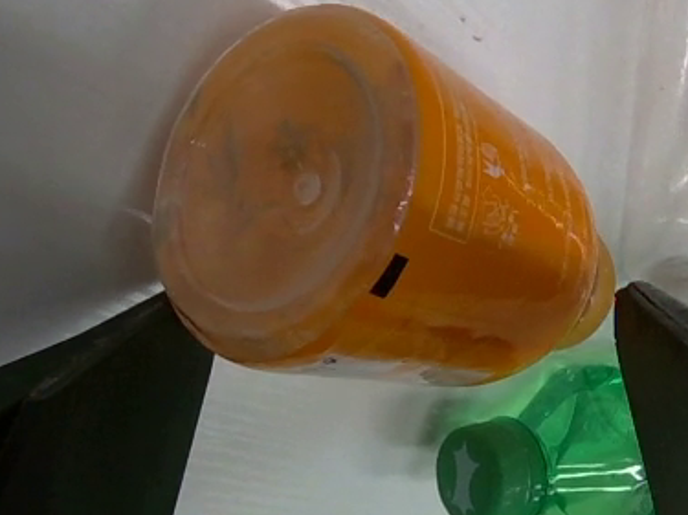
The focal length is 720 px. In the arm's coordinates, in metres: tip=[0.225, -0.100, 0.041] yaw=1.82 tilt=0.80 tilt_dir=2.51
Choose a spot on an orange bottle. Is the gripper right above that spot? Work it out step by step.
Orange bottle: pixel (362, 219)
Going straight down, the gripper lands at: (415, 297)
Offset right in the picture ≈ -0.027 m
Offset up in the picture ≈ 0.034 m
Picture right, in the arm's axes = (cos(yaw), sin(yaw)) = (cos(1.82), sin(1.82)) = (-0.247, 0.969)
Picture up, in the arm's axes = (-sin(yaw), cos(yaw)) = (-0.969, -0.247)
Move = offset right × picture right + offset up × picture up = -0.027 × (-0.247, 0.969) + 0.034 × (-0.969, -0.247) = (-0.026, -0.035) m
Target = tip + move = (0.225, -0.100) + (-0.026, -0.035) = (0.199, -0.135) m
Distance to move = √((-0.026)² + (-0.035)²) = 0.044 m
Lined up (within 0.02 m)? 0.044 ≥ 0.02, so no
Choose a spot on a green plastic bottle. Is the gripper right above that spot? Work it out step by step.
Green plastic bottle: pixel (558, 466)
Going straight down, the gripper lands at: (415, 297)
Offset right in the picture ≈ 0.058 m
Offset up in the picture ≈ -0.085 m
Picture right, in the arm's axes = (cos(yaw), sin(yaw)) = (cos(1.82), sin(1.82)) = (-0.247, 0.969)
Picture up, in the arm's axes = (-sin(yaw), cos(yaw)) = (-0.969, -0.247)
Move = offset right × picture right + offset up × picture up = 0.058 × (-0.247, 0.969) + (-0.085) × (-0.969, -0.247) = (0.068, 0.077) m
Target = tip + move = (0.225, -0.100) + (0.068, 0.077) = (0.293, -0.023) m
Distance to move = √(0.068² + 0.077²) = 0.103 m
Lined up (within 0.02 m)? 0.103 ≥ 0.02, so no
